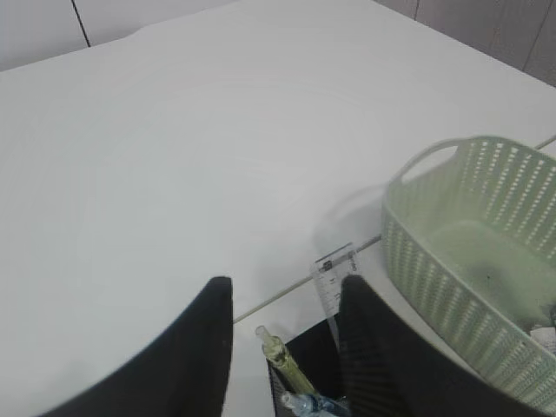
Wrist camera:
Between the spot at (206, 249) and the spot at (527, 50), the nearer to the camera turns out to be the spot at (206, 249).
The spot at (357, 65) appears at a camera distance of 659 mm.
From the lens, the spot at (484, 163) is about 394 mm away.
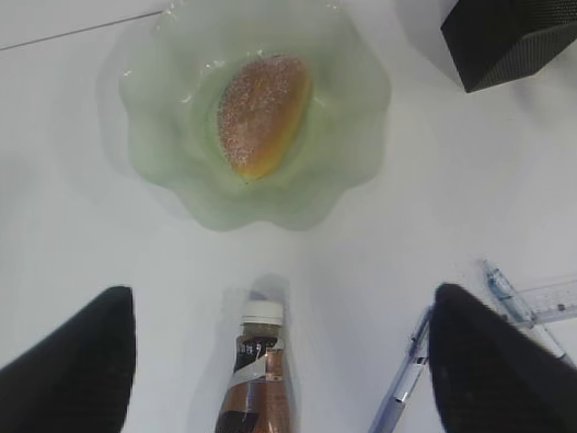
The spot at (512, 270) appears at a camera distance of 477 mm.
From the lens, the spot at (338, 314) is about 459 mm away.
